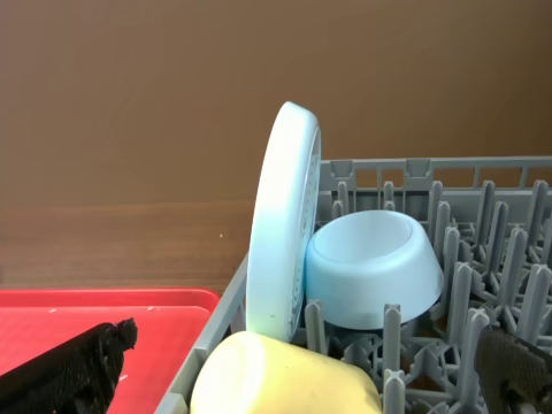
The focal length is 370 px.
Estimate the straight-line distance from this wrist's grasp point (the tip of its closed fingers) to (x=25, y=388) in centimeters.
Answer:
5.6

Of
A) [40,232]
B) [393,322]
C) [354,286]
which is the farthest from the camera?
[40,232]

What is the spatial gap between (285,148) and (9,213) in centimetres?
72.2

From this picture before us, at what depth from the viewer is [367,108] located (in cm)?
56.4

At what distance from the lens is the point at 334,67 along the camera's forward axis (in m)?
0.547

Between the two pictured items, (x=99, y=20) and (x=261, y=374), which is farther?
(x=99, y=20)

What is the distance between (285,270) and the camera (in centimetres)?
20.4

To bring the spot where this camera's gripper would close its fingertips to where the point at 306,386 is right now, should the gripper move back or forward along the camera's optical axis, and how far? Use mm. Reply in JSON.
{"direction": "forward", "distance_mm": 85}

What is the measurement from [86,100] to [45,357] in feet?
2.104

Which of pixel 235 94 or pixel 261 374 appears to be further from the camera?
pixel 235 94

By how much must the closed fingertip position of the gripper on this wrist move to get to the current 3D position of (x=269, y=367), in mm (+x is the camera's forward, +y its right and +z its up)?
(84, -9, -42)

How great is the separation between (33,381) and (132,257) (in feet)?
1.574

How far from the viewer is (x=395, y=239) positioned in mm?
293

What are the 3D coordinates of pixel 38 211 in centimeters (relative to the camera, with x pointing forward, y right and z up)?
(71.4, -43.8, -0.7)

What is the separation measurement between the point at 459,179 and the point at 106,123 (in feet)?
1.814

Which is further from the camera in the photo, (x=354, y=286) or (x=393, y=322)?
(x=354, y=286)

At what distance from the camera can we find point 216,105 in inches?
23.45

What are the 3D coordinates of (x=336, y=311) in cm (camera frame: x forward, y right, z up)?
(27.4, 4.5, -7.7)

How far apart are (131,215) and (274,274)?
0.506 m

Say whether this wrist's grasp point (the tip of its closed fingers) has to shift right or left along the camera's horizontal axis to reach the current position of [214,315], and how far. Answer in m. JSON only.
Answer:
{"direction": "left", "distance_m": 0.044}

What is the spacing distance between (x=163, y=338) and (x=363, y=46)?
0.458 meters

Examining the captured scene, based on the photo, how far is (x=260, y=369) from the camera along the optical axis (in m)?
0.178

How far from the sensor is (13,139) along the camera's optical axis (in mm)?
674

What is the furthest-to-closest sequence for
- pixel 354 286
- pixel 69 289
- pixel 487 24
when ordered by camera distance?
1. pixel 487 24
2. pixel 69 289
3. pixel 354 286

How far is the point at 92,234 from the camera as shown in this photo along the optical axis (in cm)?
60.0

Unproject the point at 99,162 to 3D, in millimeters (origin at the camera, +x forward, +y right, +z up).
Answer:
(668, -307, 77)

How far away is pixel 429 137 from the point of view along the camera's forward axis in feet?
1.862
